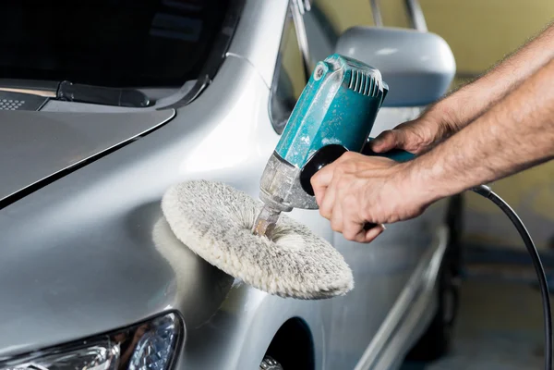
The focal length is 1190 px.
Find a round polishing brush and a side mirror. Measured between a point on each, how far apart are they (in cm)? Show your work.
Round polishing brush: pixel (252, 252), depth ≈ 116.2 cm
Side mirror: pixel (403, 62), depth ≈ 158.9 cm
Gap in the image plane ≈ 29.9 cm
Depth gap = 158.9 − 116.2 = 42.7 cm
Straight-line distance = √(gap in the image plane² + depth gap²) = √(29.9² + 42.7²) = 52.1 cm
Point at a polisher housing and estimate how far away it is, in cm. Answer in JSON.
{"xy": [321, 129], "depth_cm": 121.7}
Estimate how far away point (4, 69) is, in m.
1.623
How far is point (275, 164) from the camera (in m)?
1.243
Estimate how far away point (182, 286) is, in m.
1.140
